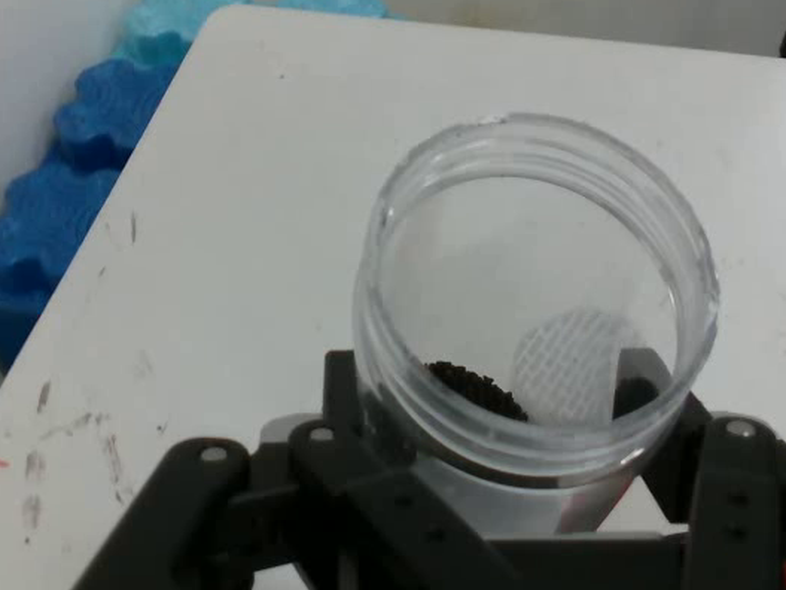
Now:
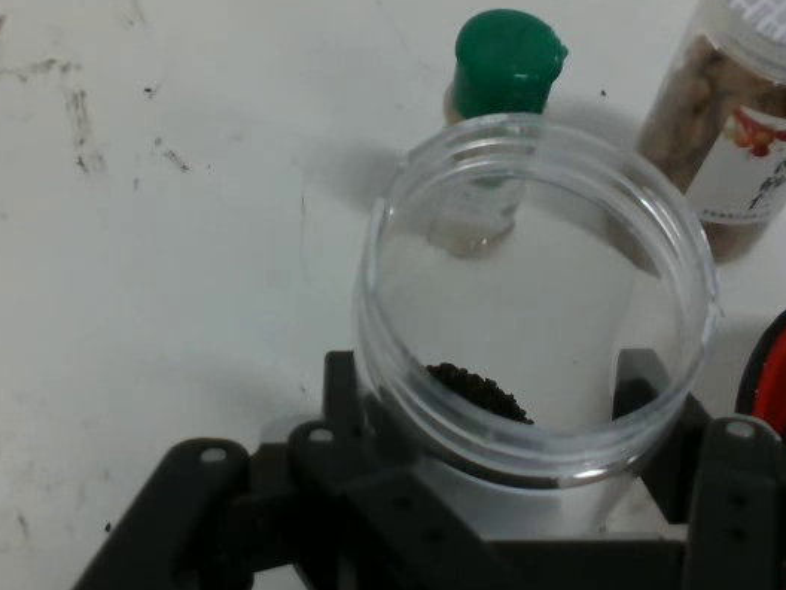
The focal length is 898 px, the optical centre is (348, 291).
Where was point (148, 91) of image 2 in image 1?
[159, 430]
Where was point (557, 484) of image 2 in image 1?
moved
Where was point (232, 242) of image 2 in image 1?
hidden
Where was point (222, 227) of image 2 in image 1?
hidden
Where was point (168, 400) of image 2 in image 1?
out of view
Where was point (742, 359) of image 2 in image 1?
out of view
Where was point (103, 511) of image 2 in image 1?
out of view
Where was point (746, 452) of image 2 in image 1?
on the gripper
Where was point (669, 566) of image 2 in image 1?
on the gripper
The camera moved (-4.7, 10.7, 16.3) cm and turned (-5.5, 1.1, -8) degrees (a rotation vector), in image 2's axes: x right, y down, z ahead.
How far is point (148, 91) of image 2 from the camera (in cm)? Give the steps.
Same point in image 1: (159, 430)
Lens distortion: small
Without the rotation = (159, 430) rotated by (5.5, -1.1, 8) degrees = (131, 315)
Disparity in y = 315 - 91 = 224 px
Pixels from centre = 315 - 291 = 24 px
Depth = (focal length · move down - pixels from centre · move ahead) / disparity = (898 · 10.7 - 24 · 16.3) / 224 = (9608.6 - 391.2) / 224 = 9217.4 / 224 = 41.1 cm
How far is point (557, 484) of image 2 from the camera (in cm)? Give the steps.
Same point in image 1: it moved, so can't triangulate
Depth by eye ≈ 15.7 cm
